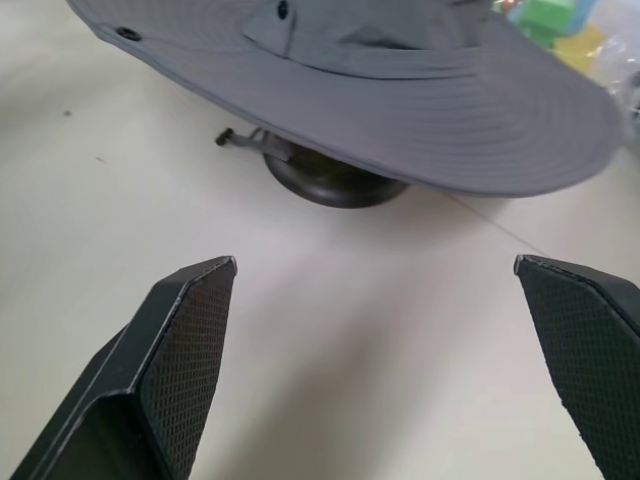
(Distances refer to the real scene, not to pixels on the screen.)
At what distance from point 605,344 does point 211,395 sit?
0.248 ft

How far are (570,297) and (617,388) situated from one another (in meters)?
0.019

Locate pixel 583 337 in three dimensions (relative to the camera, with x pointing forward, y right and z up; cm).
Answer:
(7.7, 5.1, -1.9)

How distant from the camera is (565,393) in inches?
3.24

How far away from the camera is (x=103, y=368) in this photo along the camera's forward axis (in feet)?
0.197

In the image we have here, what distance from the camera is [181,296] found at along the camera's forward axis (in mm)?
72

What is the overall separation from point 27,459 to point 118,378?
14 mm

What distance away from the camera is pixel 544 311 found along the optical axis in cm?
9.1

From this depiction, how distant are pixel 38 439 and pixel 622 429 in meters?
0.090

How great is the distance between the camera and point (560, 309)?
8.4cm

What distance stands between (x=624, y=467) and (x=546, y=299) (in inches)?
1.32

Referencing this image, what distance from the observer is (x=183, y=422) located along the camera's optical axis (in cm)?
6.9

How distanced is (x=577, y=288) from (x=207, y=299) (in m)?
0.073

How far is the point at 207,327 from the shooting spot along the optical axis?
8.2cm

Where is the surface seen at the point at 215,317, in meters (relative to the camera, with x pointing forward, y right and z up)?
(0.088, -0.023, -0.017)

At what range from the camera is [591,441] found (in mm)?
74

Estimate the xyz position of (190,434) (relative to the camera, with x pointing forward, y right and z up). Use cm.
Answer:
(7.1, -2.3, -3.5)

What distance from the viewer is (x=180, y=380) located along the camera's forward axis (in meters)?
0.069
